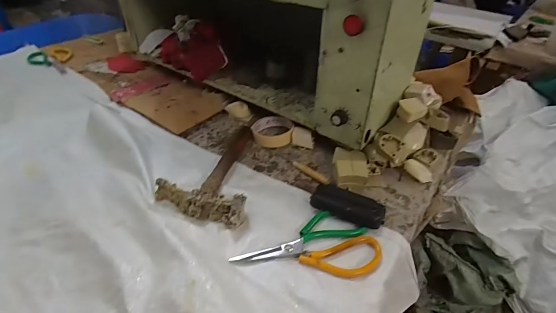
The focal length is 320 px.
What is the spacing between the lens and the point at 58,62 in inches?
36.83

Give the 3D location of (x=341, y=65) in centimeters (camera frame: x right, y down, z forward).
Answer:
(9.9, -14.2, 49.0)

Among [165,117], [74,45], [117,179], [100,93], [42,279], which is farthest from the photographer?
[74,45]

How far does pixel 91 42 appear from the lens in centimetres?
105.6

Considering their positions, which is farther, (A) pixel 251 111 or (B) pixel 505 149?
(B) pixel 505 149

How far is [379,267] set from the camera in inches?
15.96

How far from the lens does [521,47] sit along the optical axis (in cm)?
106.8

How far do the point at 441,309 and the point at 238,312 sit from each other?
0.695 metres

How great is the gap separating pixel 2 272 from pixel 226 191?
0.301m

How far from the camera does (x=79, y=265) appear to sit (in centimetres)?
39.4

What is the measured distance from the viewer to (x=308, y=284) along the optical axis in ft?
1.276

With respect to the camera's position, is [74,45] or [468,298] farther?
[74,45]

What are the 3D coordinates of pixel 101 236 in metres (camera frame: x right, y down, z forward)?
(-0.236, 0.106, 0.422)

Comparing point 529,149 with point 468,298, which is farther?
point 529,149

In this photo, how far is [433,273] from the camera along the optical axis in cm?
75.9

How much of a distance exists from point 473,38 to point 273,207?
3.161 feet

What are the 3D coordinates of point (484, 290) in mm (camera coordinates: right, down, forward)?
(473, 308, 722)

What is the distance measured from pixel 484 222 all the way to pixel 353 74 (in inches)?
20.59

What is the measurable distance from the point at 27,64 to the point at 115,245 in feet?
2.677

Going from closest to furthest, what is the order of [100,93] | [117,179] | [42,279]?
[42,279]
[117,179]
[100,93]

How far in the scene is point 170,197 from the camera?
19.09 inches

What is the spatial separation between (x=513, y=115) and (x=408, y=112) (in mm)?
592

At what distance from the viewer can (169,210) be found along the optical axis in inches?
18.74
